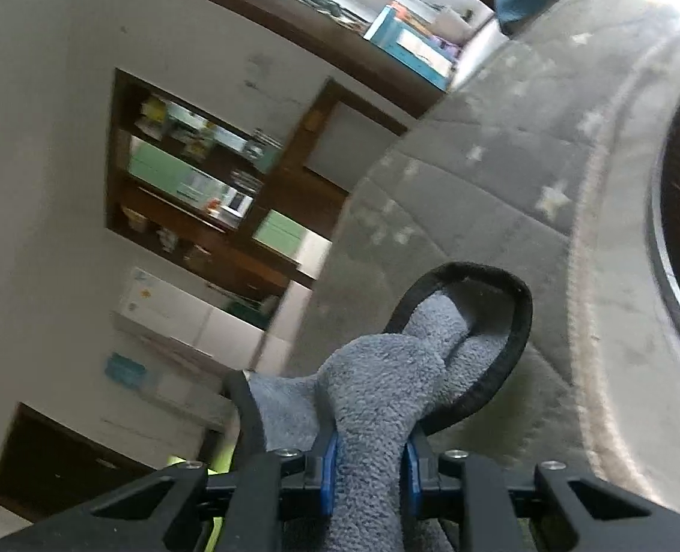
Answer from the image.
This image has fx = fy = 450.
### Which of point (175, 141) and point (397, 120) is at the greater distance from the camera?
That's point (175, 141).

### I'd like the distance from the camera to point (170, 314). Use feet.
12.5 feet, roughly.

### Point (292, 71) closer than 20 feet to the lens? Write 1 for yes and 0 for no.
1

